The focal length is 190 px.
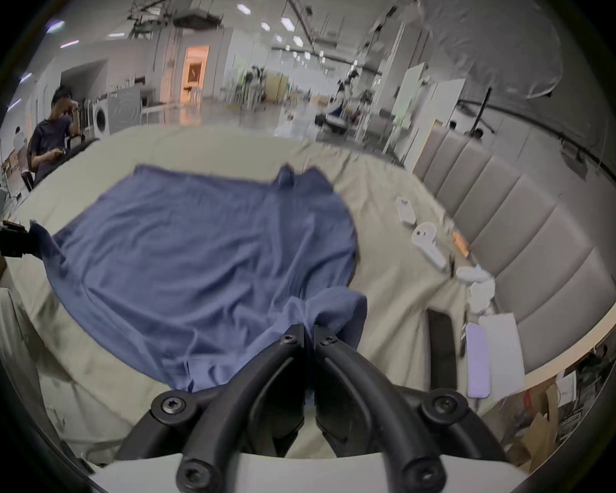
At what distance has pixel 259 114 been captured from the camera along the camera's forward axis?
386.0 centimetres

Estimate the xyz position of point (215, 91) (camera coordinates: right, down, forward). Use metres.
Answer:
(-3.104, -5.163, 4.509)

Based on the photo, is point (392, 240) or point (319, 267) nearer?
point (319, 267)

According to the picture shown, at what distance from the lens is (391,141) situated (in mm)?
3528

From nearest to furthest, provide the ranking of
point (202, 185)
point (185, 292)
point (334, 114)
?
point (185, 292) < point (202, 185) < point (334, 114)

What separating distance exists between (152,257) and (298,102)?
6825 mm

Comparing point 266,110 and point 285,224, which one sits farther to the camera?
point 266,110

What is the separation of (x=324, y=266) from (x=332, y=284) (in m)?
0.037

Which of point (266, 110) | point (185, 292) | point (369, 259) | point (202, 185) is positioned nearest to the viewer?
point (185, 292)

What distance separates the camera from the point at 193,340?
0.185 m

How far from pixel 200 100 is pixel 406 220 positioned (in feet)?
23.964

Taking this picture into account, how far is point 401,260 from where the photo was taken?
1.279 feet

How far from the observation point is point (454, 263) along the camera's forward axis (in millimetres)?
439

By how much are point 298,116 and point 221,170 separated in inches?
195.06

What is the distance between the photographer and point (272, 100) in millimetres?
5213

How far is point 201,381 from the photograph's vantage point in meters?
0.153

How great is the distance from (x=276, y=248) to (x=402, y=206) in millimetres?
457

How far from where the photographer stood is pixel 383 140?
425.1 centimetres

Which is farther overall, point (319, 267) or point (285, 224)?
point (285, 224)

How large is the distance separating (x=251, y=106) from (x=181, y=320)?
6139 millimetres

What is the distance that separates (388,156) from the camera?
130.90 inches

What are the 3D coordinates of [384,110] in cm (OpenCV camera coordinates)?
(143.5, -255.0, 281.5)

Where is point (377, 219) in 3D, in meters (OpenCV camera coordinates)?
(0.185, -0.072, 0.485)
